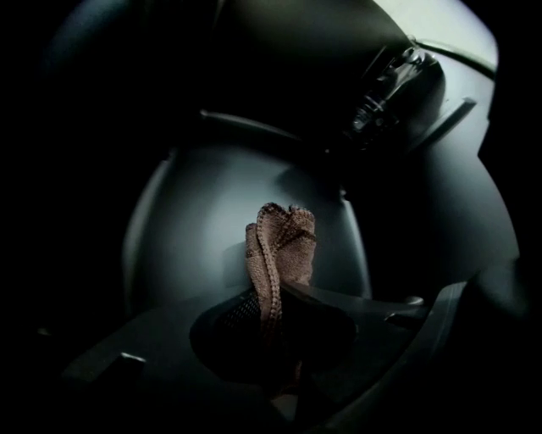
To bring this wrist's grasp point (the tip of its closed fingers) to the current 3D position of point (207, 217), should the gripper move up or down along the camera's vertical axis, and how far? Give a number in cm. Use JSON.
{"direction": "up", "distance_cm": 5.1}

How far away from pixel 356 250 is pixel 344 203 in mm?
83

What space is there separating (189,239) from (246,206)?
2.90 inches

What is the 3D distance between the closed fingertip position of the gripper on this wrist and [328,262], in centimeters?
8.4

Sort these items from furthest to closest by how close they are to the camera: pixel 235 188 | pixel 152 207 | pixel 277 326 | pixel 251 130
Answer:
pixel 251 130 > pixel 235 188 > pixel 152 207 > pixel 277 326

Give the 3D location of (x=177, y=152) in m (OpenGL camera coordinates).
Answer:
(-0.124, 0.084, -0.138)

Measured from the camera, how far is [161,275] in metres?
0.094

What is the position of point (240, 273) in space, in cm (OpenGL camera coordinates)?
(-3.1, -6.0, -12.3)

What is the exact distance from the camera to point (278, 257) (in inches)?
4.18

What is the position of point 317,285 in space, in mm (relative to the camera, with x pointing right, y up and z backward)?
(57, -87, -141)

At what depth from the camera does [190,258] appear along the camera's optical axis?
11.2cm

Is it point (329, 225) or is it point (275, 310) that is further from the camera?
point (329, 225)

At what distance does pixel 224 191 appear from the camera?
0.493 ft

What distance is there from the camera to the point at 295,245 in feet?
0.352

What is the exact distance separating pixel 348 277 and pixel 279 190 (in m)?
0.162

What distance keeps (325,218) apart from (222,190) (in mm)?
150

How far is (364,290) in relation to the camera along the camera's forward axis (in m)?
0.155

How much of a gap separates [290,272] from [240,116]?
256 mm

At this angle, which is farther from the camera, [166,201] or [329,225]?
[329,225]

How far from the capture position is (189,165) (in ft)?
0.470

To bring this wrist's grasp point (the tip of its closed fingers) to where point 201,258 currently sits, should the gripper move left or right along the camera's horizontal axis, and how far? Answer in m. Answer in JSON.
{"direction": "left", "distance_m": 0.078}

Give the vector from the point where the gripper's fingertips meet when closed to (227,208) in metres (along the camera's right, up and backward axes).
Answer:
(-0.059, 0.062, -0.035)

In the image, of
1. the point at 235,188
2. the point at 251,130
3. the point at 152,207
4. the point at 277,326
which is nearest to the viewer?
the point at 277,326

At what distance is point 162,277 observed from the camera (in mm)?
94

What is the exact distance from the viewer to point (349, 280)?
0.156m

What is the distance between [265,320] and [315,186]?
0.631 ft
